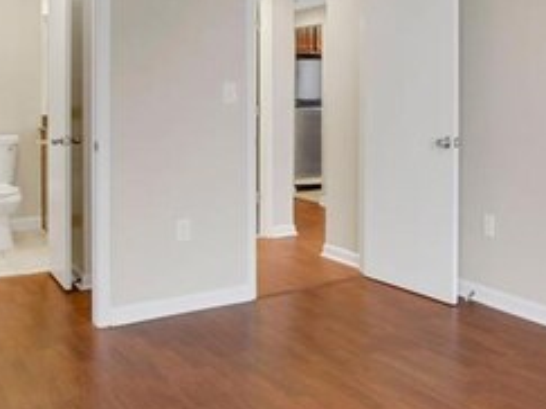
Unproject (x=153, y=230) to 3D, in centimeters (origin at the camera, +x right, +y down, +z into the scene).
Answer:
(-60, 12, 394)

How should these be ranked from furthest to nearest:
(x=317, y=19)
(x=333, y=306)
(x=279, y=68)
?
(x=317, y=19), (x=279, y=68), (x=333, y=306)

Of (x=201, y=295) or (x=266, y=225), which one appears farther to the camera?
(x=266, y=225)

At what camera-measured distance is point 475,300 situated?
4023 mm

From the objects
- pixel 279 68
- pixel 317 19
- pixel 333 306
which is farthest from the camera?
pixel 317 19

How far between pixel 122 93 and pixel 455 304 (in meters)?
2.11

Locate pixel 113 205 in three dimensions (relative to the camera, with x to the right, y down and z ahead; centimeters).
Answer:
(-78, -1, 382)

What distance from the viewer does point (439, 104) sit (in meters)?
3.92

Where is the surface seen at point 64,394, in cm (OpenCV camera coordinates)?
(-78, 71, 307)

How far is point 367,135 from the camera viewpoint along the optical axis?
4.51m

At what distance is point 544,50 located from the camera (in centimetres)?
341

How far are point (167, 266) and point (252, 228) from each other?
0.51 metres

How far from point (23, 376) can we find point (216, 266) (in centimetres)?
116

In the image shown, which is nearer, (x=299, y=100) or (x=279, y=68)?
(x=279, y=68)

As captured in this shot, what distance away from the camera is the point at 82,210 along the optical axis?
4.65 meters

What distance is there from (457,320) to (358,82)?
6.39 feet

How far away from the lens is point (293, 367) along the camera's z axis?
3215 millimetres

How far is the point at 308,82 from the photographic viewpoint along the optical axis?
8996 millimetres

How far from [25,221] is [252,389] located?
4354 millimetres

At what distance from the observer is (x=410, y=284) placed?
14.0 ft

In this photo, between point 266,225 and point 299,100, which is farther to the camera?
point 299,100

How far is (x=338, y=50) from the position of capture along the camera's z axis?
16.8 feet

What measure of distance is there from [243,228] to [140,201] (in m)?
0.61
